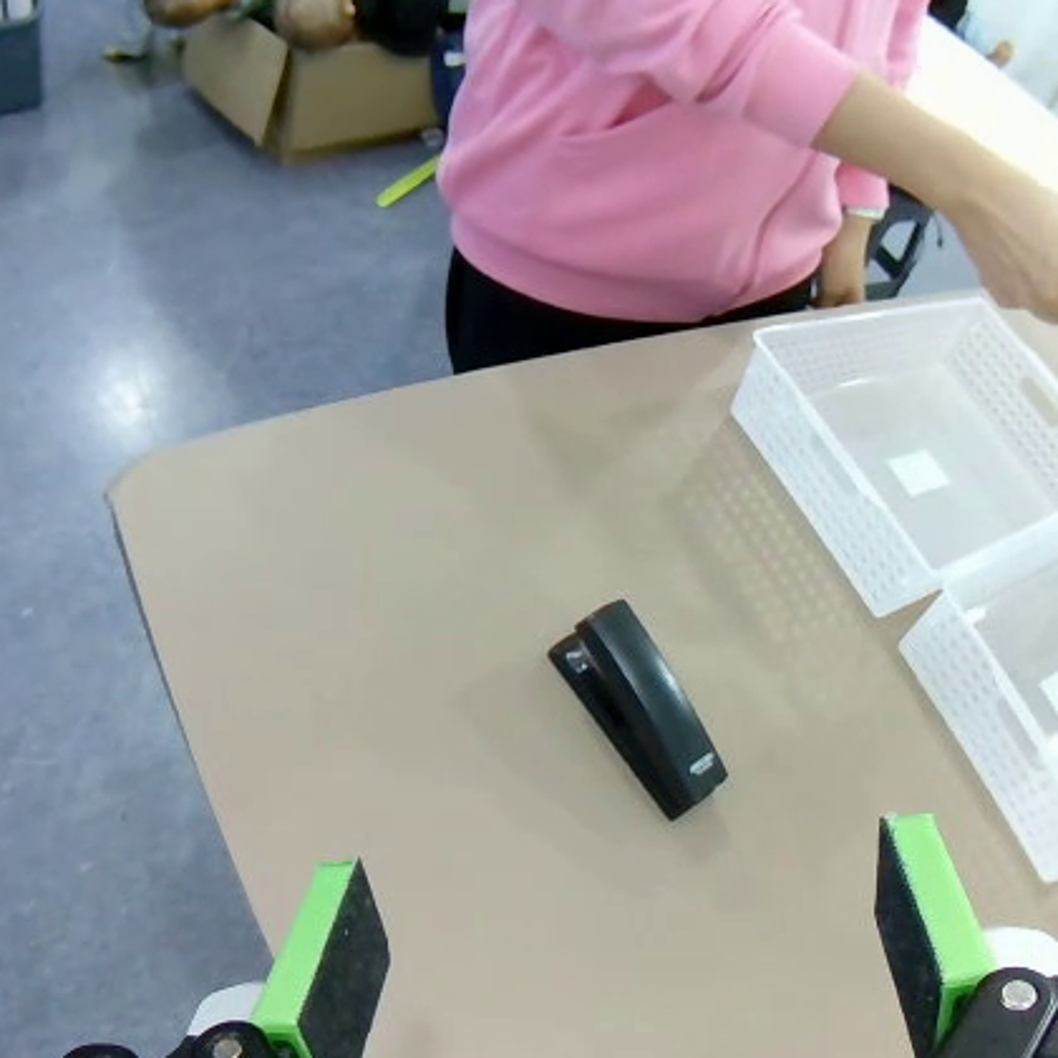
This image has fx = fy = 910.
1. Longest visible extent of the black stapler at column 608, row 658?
112 mm
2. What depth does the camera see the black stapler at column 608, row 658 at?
470 mm
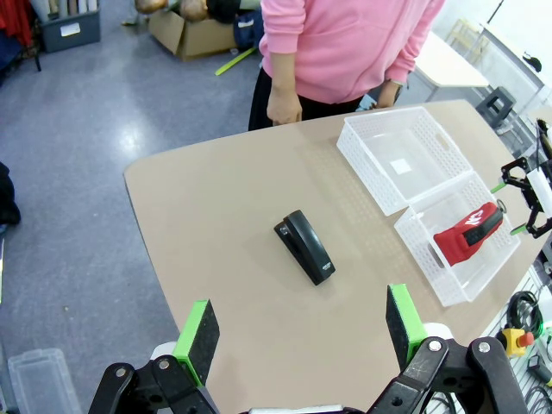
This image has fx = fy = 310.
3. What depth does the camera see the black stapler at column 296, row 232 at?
470 mm
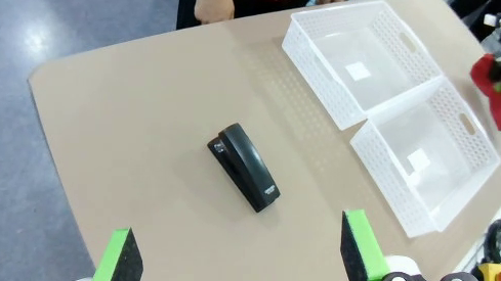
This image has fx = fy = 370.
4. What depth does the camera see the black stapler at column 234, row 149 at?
469 mm
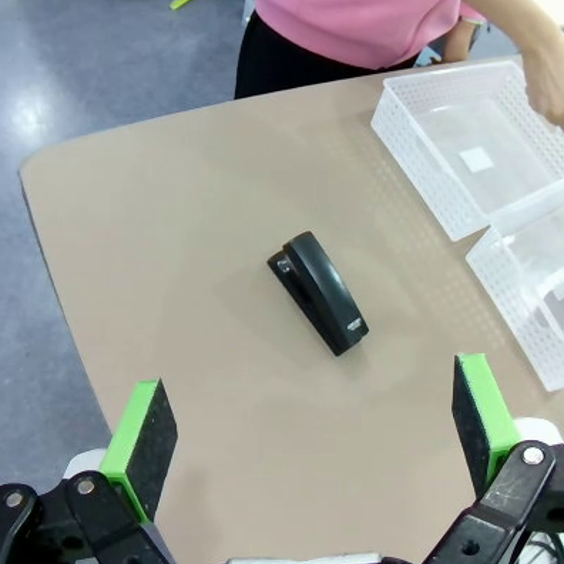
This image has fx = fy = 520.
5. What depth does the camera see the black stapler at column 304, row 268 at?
470 mm
